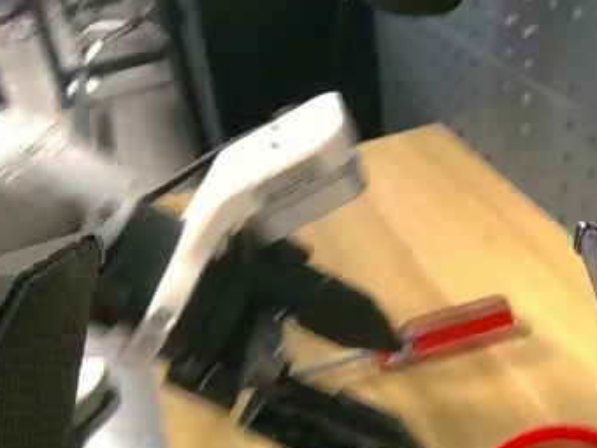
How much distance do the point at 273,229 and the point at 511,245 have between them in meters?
0.250

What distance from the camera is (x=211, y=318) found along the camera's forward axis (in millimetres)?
247

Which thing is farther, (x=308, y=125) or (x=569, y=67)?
(x=569, y=67)

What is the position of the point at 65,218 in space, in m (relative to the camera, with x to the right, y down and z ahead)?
(-0.080, -0.002, 0.235)

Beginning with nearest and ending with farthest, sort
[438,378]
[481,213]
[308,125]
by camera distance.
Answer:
[308,125], [438,378], [481,213]

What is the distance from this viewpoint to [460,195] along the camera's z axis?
49.4cm

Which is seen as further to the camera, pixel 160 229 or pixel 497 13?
pixel 497 13

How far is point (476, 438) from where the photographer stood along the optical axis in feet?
1.082

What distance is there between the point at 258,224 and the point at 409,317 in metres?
0.196

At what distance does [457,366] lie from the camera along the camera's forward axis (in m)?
0.369

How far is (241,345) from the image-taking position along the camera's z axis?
25.2 cm

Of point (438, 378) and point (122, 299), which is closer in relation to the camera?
point (122, 299)

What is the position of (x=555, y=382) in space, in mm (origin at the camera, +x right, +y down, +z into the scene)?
(128, 78, 349)

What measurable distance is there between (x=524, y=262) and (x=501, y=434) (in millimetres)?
131

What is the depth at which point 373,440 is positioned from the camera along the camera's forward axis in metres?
0.279

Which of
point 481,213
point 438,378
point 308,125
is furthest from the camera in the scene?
point 481,213

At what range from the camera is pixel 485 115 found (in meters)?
0.569

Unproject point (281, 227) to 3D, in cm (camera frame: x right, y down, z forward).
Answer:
(-0.6, 0.1, 23.8)

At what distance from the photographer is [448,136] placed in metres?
0.553

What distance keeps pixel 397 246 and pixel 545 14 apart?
0.572ft

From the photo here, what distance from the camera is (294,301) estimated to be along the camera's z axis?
0.262m

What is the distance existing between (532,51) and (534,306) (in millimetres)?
180

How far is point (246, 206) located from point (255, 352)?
0.056 metres
